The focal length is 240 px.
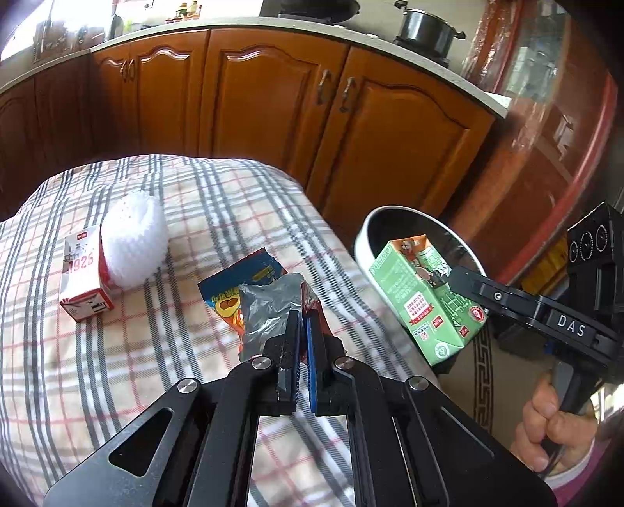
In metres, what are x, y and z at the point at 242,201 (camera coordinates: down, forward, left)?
(-0.066, 0.277, 0.069)

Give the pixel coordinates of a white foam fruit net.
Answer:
[135,242]

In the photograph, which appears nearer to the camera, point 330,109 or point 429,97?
point 429,97

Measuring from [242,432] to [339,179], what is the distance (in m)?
0.77

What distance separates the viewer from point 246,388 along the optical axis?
0.06 meters

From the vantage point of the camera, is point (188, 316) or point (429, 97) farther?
point (429, 97)

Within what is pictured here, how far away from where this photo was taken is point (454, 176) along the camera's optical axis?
0.59 metres

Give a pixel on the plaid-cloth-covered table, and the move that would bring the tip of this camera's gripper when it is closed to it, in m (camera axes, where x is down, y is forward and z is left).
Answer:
[176,203], offset (-0.098, 0.128, 0.150)

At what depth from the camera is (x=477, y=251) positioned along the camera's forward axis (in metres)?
0.57

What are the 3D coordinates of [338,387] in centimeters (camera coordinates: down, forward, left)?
(4.4, 7.1, -1.3)

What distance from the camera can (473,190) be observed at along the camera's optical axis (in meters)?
0.61

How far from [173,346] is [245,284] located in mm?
87

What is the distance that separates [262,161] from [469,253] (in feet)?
2.28

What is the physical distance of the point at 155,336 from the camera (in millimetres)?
158

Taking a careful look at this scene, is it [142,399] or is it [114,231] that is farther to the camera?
[114,231]

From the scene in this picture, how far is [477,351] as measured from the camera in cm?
78.5

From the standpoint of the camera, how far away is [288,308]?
12.2cm

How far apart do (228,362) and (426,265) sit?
0.15m

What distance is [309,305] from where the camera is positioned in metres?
0.13
